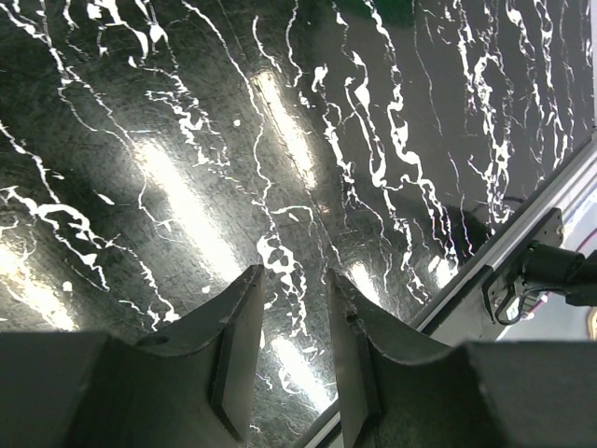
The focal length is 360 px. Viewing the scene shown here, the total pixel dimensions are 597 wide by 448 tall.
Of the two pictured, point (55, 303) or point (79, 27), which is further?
point (55, 303)

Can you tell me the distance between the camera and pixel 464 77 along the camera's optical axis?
38.5 centimetres

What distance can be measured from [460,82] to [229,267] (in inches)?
12.13

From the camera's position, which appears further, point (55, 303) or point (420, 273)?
point (420, 273)

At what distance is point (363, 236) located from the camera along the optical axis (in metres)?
0.352

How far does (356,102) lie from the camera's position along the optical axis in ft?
1.037

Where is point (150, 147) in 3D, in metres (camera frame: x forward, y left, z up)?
(0.235, 0.097, 0.052)

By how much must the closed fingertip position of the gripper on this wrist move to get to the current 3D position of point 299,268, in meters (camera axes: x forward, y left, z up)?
(0.169, -0.002, -0.016)

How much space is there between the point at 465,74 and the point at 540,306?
42.6 centimetres

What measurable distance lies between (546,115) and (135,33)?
0.515 metres

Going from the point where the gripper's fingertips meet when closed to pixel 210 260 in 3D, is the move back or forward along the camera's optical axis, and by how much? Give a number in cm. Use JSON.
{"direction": "forward", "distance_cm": 12.4}

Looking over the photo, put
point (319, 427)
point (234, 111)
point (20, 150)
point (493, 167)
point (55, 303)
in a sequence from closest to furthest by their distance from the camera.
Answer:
point (20, 150) < point (55, 303) < point (234, 111) < point (319, 427) < point (493, 167)

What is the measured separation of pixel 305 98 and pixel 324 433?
0.336 meters

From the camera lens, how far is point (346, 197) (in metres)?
0.331

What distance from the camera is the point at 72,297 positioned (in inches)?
8.97

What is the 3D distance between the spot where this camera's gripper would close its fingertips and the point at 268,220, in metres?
0.147

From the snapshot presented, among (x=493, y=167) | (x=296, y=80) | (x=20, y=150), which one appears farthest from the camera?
(x=493, y=167)

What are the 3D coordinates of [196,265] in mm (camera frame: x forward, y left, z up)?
(268, 76, -28)

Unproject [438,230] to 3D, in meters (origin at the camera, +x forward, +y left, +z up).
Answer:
(0.413, -0.158, -0.003)

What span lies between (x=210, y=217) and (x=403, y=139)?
205 millimetres

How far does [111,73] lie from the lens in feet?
0.707

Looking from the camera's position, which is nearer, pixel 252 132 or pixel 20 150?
pixel 20 150

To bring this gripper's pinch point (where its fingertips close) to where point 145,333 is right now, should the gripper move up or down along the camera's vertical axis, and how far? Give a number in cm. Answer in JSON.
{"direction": "down", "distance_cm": 5.6}

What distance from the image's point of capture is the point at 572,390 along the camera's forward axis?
32 mm

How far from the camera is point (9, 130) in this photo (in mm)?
196

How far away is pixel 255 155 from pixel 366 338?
8.64 inches

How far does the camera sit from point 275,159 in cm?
28.5
